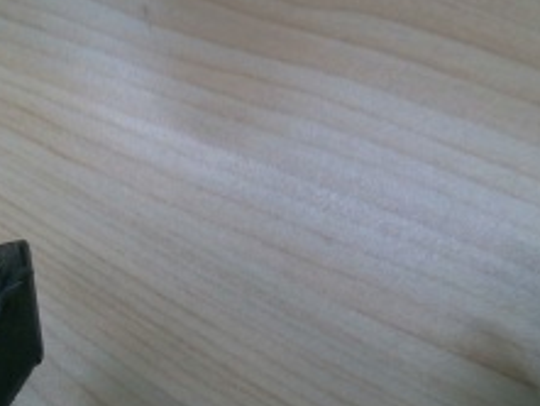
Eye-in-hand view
The distance from the camera to the surface at (23, 138) is 129 millimetres.
Seen from the camera, the surface at (172, 375) lies at a depth of 105 millimetres.
The scene depth at the surface at (482, 130) is 127 millimetres.
The surface at (421, 189) has a depth from the camera of 121 millimetres.
Looking through the camera, the surface at (191, 233) is about 117 millimetres away.
The direct distance between the surface at (421, 189) and the surface at (101, 321) works out to 76 millimetres.
